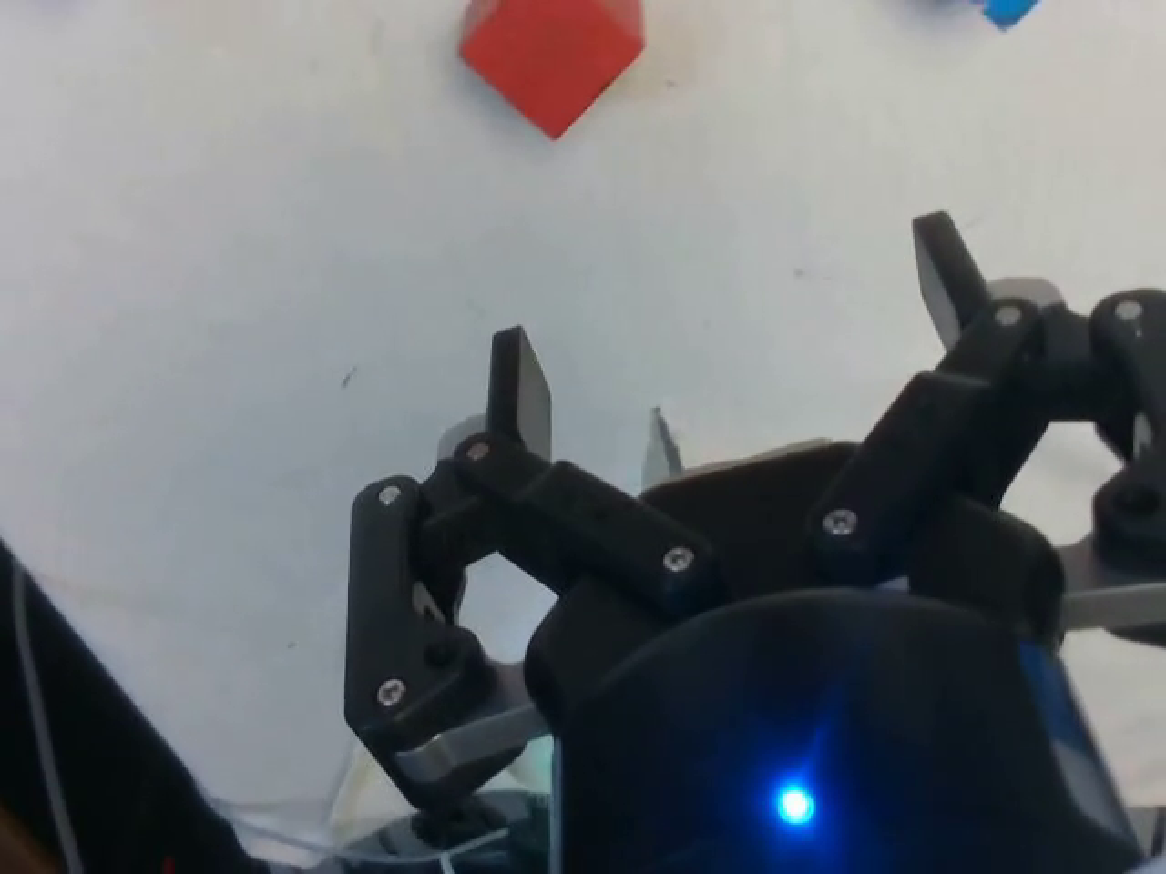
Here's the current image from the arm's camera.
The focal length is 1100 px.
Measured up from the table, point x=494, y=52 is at 5 cm.
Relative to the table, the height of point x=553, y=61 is 5 cm.
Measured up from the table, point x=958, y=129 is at 0 cm.
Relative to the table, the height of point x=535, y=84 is 5 cm.
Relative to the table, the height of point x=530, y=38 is 5 cm.
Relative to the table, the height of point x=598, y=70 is 5 cm.
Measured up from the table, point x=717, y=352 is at 0 cm.
